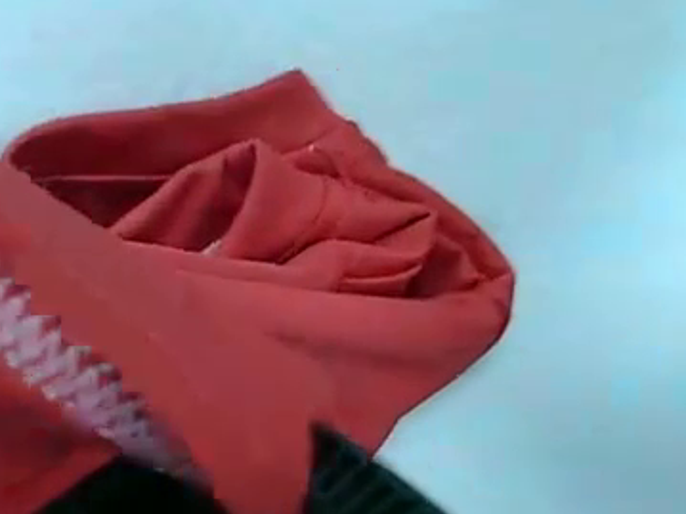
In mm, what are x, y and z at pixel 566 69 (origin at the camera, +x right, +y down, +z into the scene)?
(46, -38, 187)

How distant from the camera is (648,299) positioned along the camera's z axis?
0.20 m

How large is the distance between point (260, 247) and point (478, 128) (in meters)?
0.05

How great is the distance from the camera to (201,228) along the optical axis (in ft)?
0.60

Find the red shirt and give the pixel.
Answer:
(144, 278)

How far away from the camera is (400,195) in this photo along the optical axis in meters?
0.19

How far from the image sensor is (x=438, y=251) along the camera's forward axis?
0.627 ft

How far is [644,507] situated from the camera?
221 millimetres

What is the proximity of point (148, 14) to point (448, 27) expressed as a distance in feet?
0.20

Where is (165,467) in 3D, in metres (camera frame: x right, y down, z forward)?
(-0.024, 0.028, 0.114)

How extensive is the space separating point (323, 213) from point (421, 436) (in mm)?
65

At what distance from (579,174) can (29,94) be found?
0.12m

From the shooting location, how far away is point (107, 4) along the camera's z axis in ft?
0.58

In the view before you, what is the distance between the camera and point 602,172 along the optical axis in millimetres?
194

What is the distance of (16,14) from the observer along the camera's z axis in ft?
0.58
